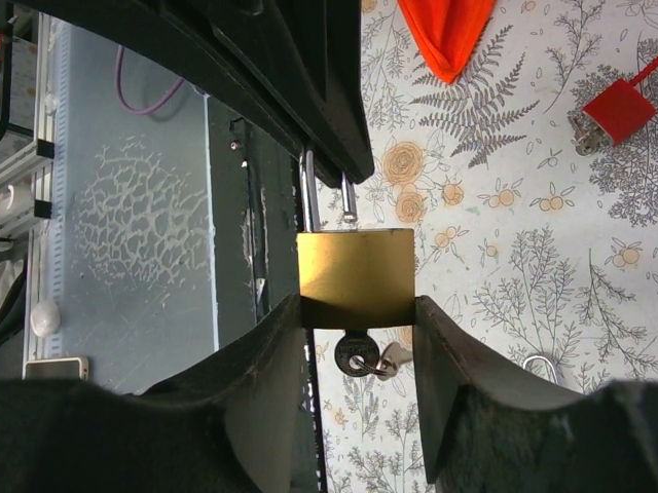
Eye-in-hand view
Of point (x=642, y=299) and point (x=278, y=352), the one with the larger depth is point (x=642, y=299).
Comparing how far point (x=633, y=276) and point (x=535, y=100) are from the camera, the nearer is point (x=633, y=276).
From where the picture was taken, point (x=245, y=40) is about 112 mm away.
The direct distance between point (x=539, y=346) and point (x=38, y=288) works out to 771 mm.
Of point (x=539, y=346) and point (x=38, y=288), the one in front from the camera's view is point (x=539, y=346).
A string stretched from point (x=535, y=100) to point (x=278, y=352) would measure 322 mm.
